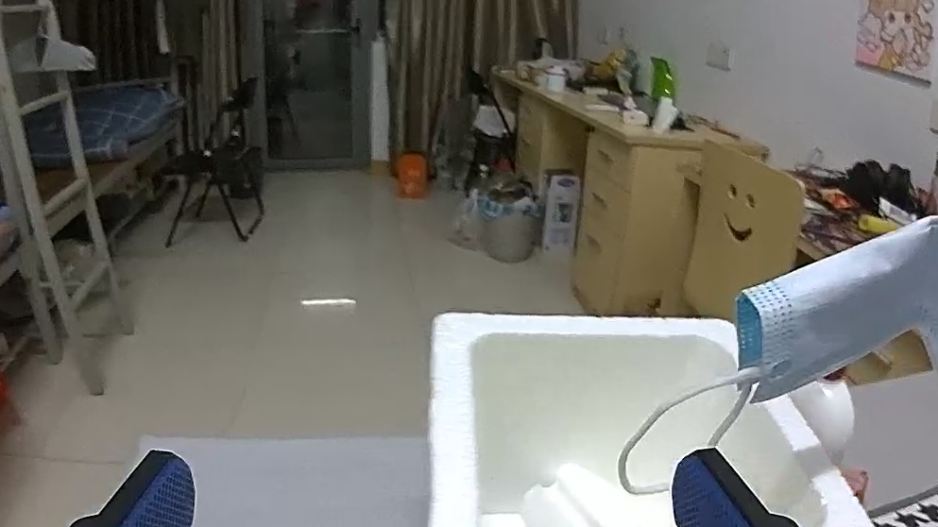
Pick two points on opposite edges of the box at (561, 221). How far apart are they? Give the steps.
Real size ≈ 36.4 cm
Endpoints: (561, 251), (562, 173)
Apparent size = √((562 - 561)² + (251 - 173)²) = 78 px
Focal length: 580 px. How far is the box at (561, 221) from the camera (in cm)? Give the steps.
Distance = focal length × real size / apparent size = 580 × 36.4 / 78 = 270.7 cm
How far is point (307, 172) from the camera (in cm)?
381.6
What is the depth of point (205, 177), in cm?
317.0
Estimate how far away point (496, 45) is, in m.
3.471
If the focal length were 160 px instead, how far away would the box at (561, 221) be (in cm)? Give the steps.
Distance = focal length × real size / apparent size = 160 × 36.4 / 78 = 74.7 cm
